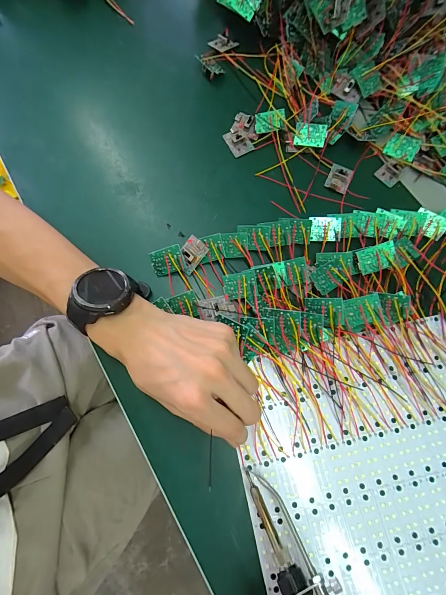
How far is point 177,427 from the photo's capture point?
27.2 centimetres

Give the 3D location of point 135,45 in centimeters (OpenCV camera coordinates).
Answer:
(-12.4, -35.5, 40.5)

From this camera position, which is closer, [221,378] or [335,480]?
[221,378]

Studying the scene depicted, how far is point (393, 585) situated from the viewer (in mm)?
240

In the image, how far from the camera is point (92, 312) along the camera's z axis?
0.230m

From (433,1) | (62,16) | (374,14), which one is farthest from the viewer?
(62,16)

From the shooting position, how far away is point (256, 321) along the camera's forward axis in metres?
0.280

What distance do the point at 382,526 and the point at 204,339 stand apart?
0.749 feet

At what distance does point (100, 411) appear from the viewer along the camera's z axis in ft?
1.446

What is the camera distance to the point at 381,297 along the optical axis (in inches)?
11.06

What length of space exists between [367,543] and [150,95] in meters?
0.564

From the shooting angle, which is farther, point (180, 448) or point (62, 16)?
point (62, 16)

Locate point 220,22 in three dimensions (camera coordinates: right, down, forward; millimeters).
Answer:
(-4, -379, 397)

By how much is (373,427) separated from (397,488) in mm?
53

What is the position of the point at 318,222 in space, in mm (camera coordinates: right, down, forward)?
(104, -83, 316)

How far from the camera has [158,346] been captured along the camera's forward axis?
0.756 ft

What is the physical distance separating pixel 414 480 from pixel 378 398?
0.245ft

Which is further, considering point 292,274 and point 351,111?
point 351,111

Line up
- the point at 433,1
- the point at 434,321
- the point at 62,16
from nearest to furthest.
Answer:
the point at 434,321
the point at 433,1
the point at 62,16

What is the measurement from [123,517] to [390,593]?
32.8cm

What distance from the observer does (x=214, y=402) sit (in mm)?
212

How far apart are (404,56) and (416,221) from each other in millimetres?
222

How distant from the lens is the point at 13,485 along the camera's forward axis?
0.345 metres
